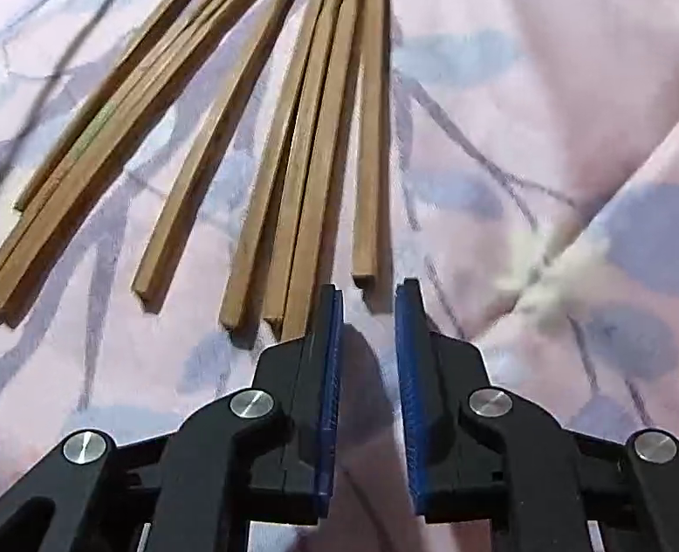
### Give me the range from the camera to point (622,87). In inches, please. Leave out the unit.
5.8

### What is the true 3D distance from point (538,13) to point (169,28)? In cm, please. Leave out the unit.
14.4

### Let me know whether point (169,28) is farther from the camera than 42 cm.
No

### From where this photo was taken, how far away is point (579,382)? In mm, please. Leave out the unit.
115

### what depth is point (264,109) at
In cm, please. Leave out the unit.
16.5

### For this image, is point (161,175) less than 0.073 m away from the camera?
No

